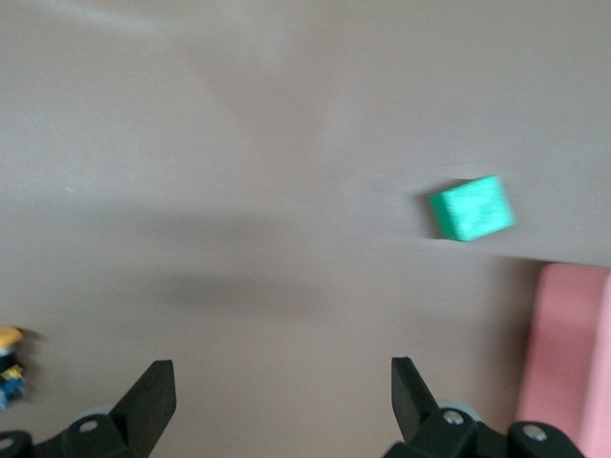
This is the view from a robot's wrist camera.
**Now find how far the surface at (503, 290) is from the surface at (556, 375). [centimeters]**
8.8 cm

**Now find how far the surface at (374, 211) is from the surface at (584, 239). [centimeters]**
21.8 cm

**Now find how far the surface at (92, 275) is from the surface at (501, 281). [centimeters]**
43.4 cm

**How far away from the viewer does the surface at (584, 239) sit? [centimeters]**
37.7 cm

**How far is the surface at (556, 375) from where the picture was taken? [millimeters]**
337 mm

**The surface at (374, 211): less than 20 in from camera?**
yes

